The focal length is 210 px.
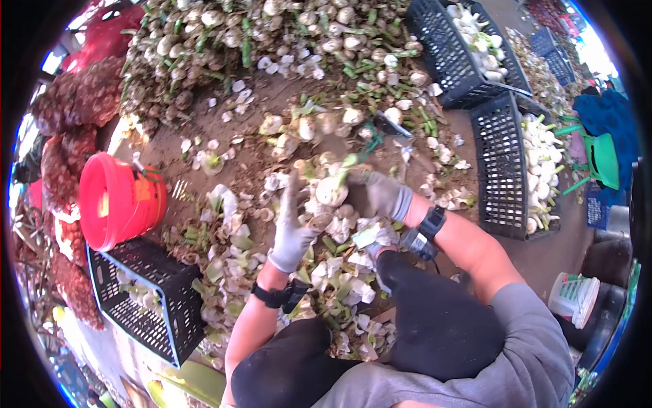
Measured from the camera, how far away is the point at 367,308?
0.56m

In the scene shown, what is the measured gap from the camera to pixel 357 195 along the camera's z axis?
1.193 ft

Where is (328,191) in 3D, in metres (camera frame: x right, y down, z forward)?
(0.000, -0.032, 0.329)

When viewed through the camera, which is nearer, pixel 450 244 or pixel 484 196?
pixel 450 244

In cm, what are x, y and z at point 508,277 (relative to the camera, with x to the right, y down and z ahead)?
(26.7, 9.7, 21.1)

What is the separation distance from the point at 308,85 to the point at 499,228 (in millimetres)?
679

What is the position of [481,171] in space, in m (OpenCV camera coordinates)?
(0.498, -0.133, 0.538)

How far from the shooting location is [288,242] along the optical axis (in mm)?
315

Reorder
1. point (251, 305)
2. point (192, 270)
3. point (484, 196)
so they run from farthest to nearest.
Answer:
point (484, 196) → point (192, 270) → point (251, 305)

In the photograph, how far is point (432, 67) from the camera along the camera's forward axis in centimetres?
48.5

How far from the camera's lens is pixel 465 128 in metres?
0.54

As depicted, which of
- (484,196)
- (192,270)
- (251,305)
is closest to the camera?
(251,305)

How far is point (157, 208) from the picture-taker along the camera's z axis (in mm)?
461

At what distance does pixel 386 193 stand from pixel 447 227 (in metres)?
0.12

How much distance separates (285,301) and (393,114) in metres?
0.51

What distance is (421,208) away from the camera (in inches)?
13.53

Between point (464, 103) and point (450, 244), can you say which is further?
point (464, 103)

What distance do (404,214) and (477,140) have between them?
0.45 meters

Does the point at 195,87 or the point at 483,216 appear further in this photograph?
the point at 483,216

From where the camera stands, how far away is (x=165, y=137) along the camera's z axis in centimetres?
48.9

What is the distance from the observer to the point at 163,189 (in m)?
0.49

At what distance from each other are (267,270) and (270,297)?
0.04 m

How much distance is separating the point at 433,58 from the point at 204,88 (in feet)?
2.33
